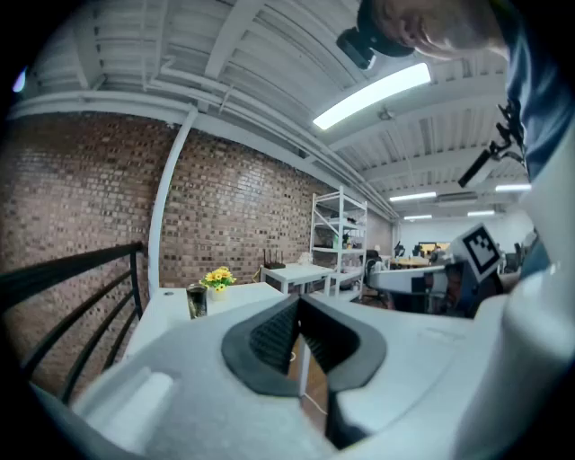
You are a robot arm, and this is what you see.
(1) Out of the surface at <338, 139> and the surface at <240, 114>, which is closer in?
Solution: surface at <240, 114>
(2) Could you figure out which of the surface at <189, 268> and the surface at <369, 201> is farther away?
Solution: surface at <369, 201>
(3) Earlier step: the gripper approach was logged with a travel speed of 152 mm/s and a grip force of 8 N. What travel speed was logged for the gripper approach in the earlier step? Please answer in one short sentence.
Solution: The logged travel speed was 152 mm/s.
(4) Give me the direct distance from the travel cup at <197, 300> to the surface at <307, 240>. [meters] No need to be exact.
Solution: 2.0
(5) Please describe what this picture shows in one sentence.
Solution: A wide-angle view shows dark gripper jaws in front of white tables holding a dark cup and yellow flowers, inside a large room with a white shelving unit and a person partly visible at the upper right.
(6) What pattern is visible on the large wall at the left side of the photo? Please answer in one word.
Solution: Brick
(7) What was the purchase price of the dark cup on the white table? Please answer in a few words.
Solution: Cannot tell from the photo.
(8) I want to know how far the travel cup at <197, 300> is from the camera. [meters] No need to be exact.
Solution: 0.4
